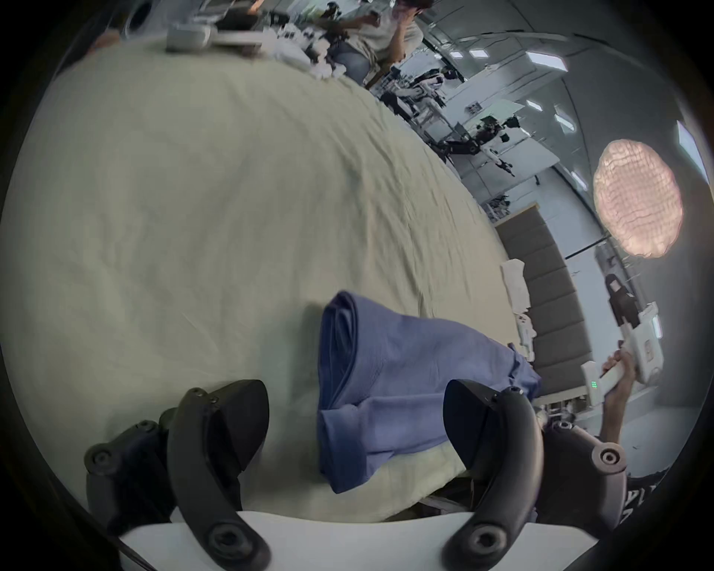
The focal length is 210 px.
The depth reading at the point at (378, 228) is 9.0 inches.
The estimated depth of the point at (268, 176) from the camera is 6.1 inches.
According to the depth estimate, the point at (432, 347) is 6.6 inches from the camera.
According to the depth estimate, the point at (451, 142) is 85.0 inches from the camera.
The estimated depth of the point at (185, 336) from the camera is 3.2 inches.
